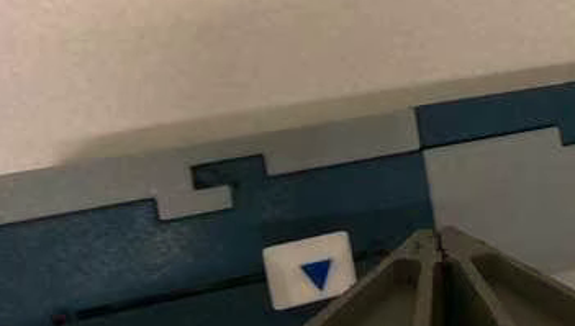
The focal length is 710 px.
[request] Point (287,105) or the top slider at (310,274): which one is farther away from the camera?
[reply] That's point (287,105).
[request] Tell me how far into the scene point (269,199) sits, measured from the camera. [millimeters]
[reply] Its depth is about 165 mm.
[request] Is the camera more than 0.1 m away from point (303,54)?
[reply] yes
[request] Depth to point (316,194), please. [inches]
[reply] Looks like 6.6 in.
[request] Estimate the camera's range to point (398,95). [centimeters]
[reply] Close to 25.7 cm.
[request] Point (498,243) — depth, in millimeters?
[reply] 172 mm.
